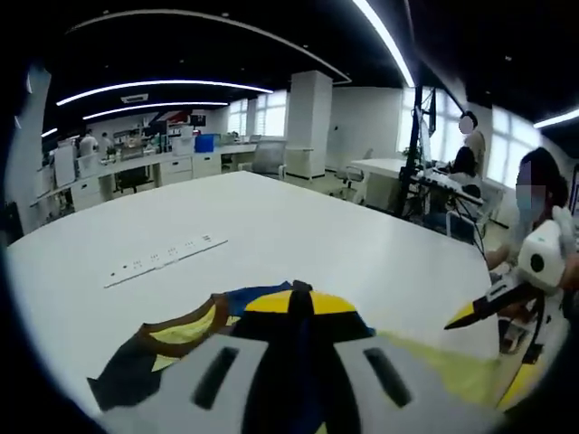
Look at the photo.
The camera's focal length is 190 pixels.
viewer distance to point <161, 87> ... 3.47 m
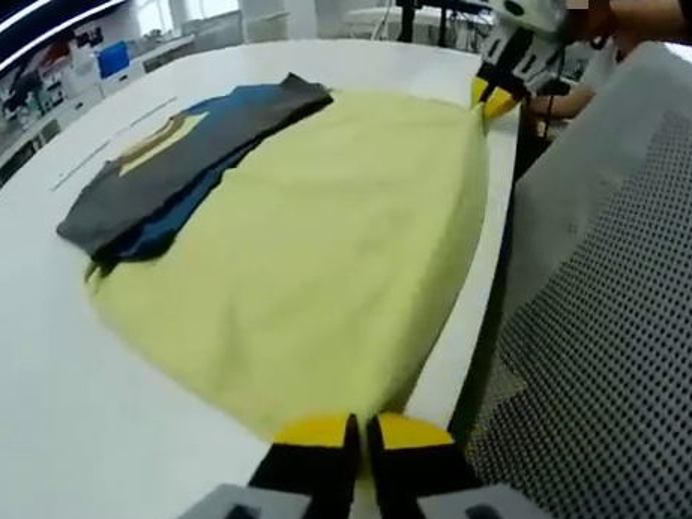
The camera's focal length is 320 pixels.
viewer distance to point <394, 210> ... 0.20 m
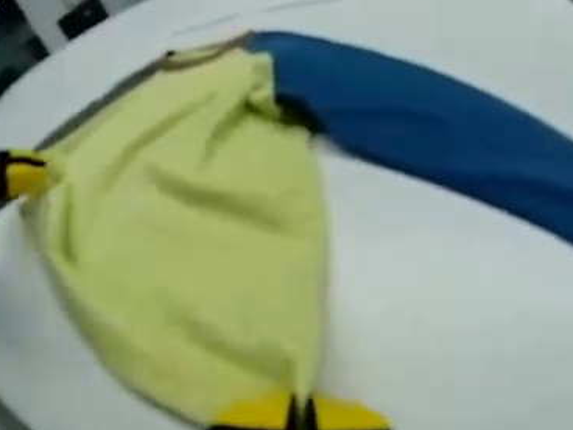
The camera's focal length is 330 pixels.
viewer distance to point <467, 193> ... 0.17 m
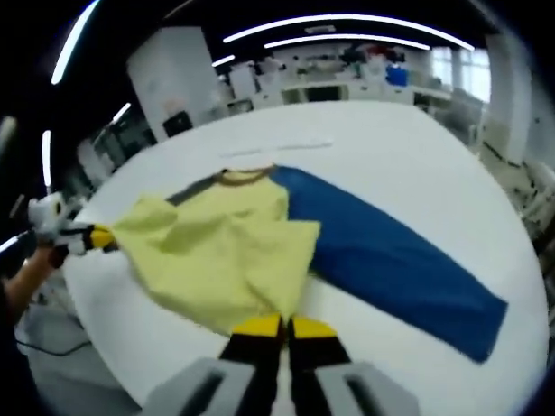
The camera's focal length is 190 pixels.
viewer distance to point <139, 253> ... 0.22 m
